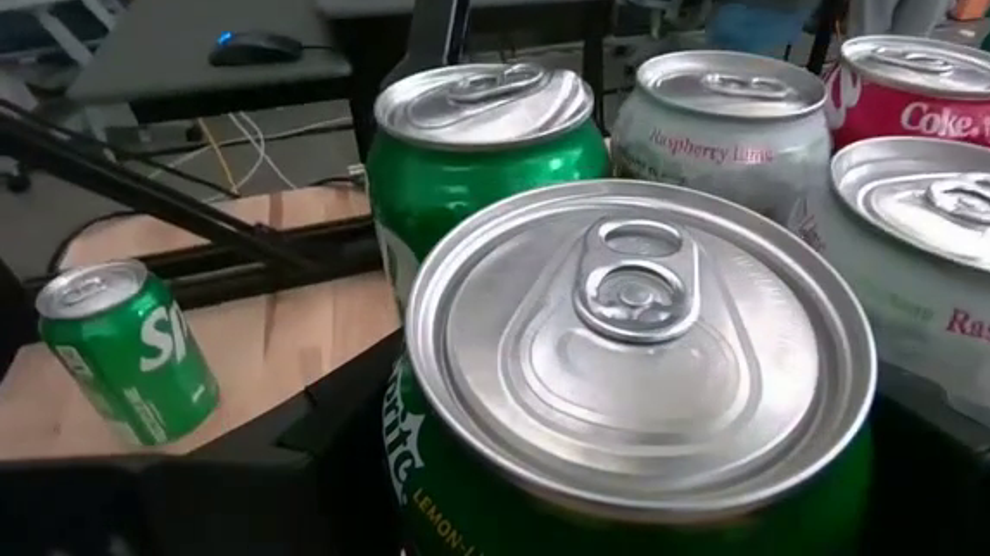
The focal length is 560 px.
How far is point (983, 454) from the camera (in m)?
0.059
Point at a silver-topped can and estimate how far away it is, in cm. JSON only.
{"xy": [719, 132], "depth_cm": 14.6}
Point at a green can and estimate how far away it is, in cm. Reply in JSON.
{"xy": [116, 334], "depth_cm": 33.1}
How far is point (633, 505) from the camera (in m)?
0.054
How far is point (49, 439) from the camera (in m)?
0.399
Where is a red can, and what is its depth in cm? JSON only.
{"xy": [916, 87], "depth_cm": 16.7}
